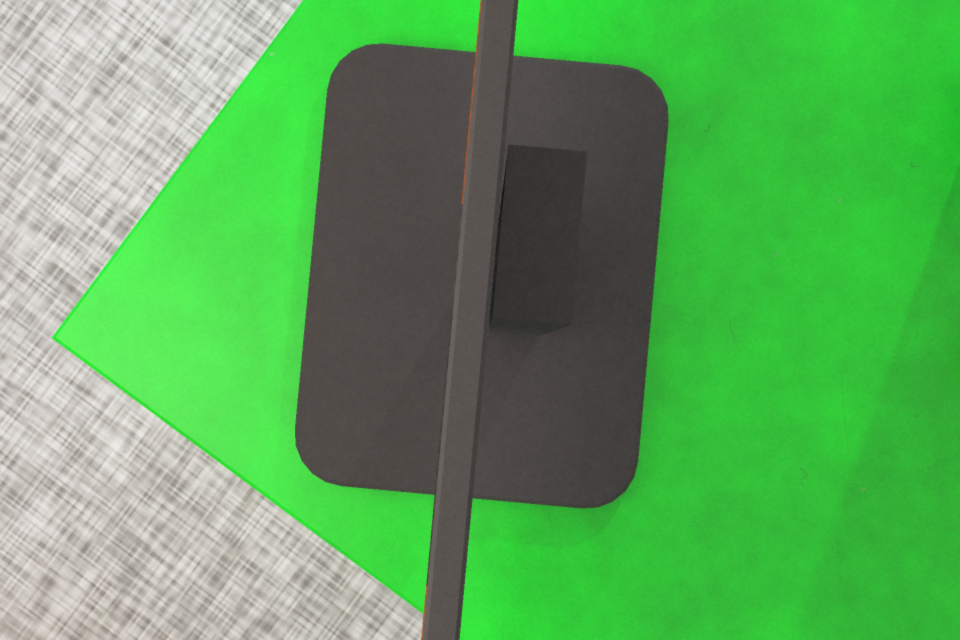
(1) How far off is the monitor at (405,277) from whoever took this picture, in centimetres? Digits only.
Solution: 74.9
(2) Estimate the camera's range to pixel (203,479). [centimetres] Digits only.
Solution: 137.7
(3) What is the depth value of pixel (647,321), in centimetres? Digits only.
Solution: 74.9
